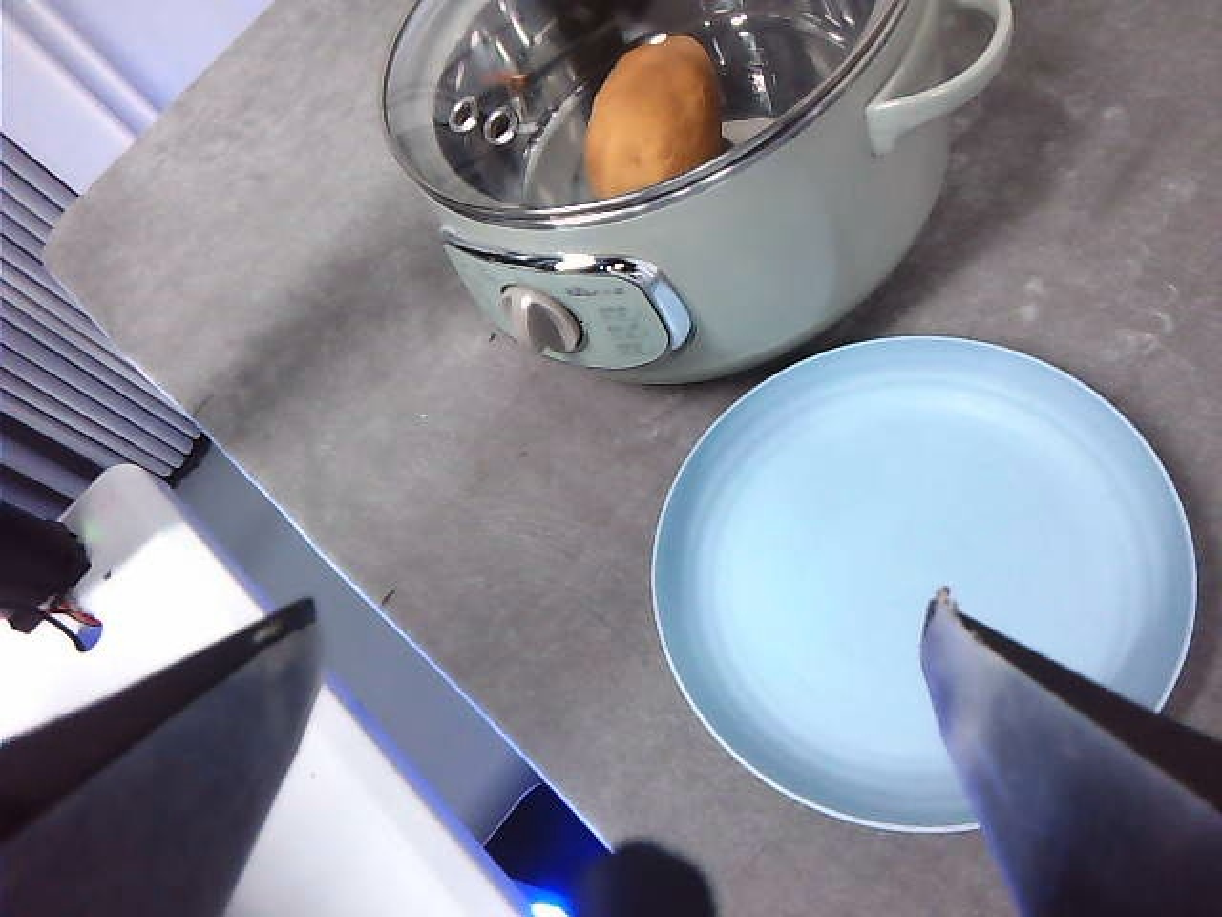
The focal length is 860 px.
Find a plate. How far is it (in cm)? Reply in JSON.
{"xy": [917, 497], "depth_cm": 36.3}
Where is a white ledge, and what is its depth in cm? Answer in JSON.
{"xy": [231, 575], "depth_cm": 48.8}
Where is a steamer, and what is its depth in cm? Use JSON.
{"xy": [802, 230], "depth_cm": 33.8}
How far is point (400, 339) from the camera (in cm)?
52.1
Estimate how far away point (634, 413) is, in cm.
43.9
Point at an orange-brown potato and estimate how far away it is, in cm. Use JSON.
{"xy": [653, 115], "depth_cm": 37.8}
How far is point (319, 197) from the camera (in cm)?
61.2
